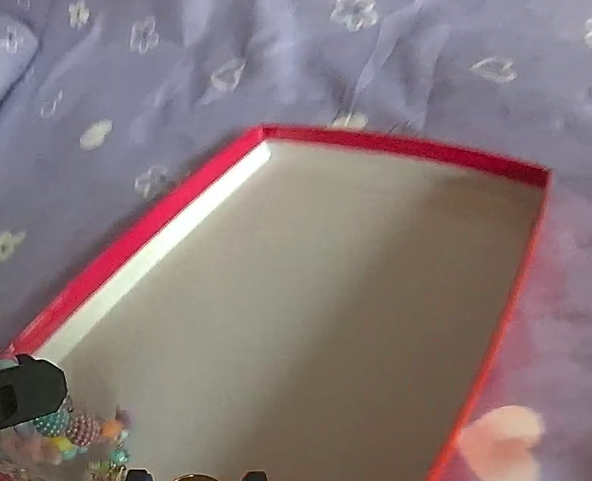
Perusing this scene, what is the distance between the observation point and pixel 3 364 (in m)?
0.131

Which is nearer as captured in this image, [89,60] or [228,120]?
[228,120]

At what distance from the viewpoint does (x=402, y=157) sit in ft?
0.986

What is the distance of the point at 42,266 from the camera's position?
0.995ft

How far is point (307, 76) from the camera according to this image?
40.6cm

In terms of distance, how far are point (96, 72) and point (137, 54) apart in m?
0.059

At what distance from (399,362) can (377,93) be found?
0.251m

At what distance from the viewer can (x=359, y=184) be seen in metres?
0.300

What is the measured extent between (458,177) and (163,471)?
234 millimetres

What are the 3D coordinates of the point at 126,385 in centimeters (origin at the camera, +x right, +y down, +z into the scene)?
(-8.4, 7.1, 21.3)

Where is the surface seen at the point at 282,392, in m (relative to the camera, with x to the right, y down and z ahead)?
(-0.005, 0.065, 0.194)

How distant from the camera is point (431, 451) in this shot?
6.21 inches

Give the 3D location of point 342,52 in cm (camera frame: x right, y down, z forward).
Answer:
(5.0, -17.6, 41.0)

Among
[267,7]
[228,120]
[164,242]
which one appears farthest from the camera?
[267,7]

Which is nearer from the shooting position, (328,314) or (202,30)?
(328,314)

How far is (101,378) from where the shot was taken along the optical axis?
0.220 meters

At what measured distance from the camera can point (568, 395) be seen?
16.4 cm

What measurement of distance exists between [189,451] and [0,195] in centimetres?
37.0

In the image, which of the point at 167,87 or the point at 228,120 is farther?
the point at 167,87

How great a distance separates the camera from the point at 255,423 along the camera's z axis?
0.603ft

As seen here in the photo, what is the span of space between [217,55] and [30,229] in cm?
25.2

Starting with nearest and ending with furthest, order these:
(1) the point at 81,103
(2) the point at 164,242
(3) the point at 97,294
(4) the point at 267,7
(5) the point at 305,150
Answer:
1. (3) the point at 97,294
2. (2) the point at 164,242
3. (5) the point at 305,150
4. (4) the point at 267,7
5. (1) the point at 81,103

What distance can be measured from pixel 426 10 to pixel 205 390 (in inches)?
15.63
